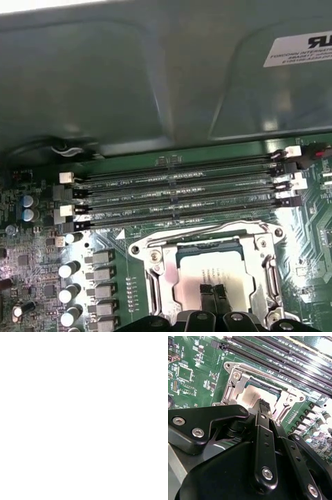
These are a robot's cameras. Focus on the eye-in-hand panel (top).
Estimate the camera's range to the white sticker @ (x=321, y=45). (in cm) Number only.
8.0
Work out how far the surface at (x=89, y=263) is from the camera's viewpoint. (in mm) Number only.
179
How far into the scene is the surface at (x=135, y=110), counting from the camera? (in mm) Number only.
124
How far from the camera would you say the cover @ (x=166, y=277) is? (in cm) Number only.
17.0
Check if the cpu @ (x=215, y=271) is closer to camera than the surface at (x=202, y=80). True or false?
false
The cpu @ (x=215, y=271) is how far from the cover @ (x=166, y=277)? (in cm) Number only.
3.1
